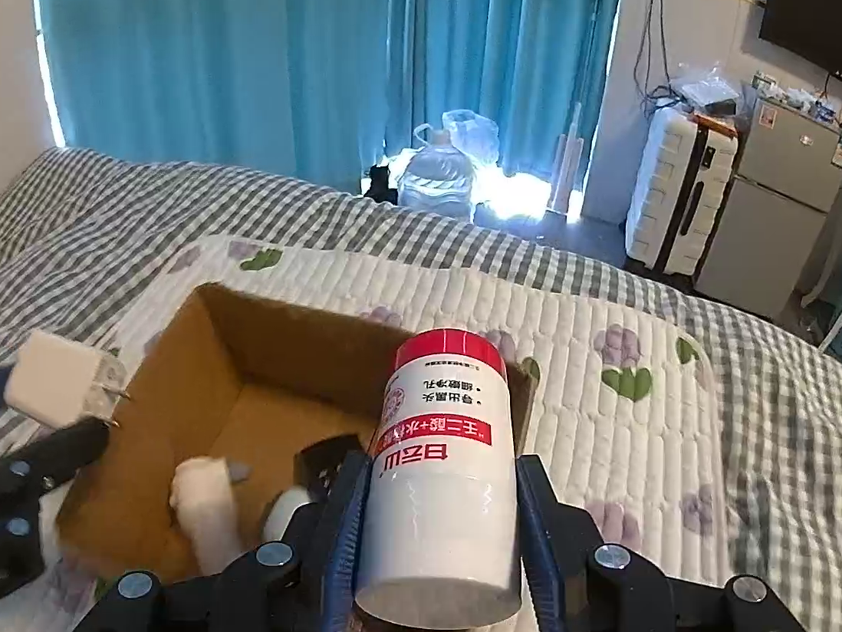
camera range to the smooth bottle	9.6 cm
the smooth bottle - width	3.2 cm
